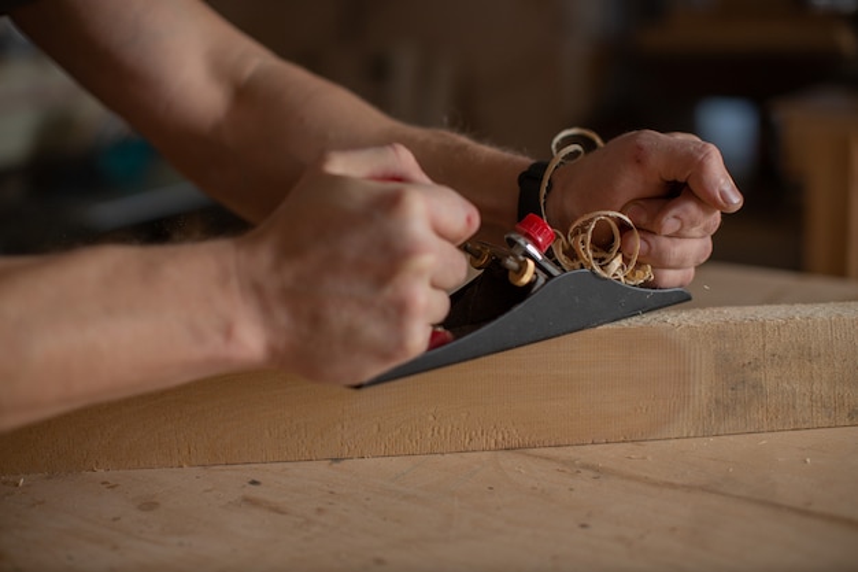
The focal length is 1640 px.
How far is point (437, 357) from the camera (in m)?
0.734
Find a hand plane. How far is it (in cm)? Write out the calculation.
Position in the image: (526, 301)
Edges: (359, 386), (683, 290)
Span in pixels = √((683 - 359)² + (386 - 290)²) = 338 px
Actual span ≈ 16.0 cm
Depth = focal length × actual span / span in pixels = 1640 × 16.0 / 338 = 77.6 cm
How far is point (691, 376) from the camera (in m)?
0.814
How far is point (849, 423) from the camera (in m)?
0.821
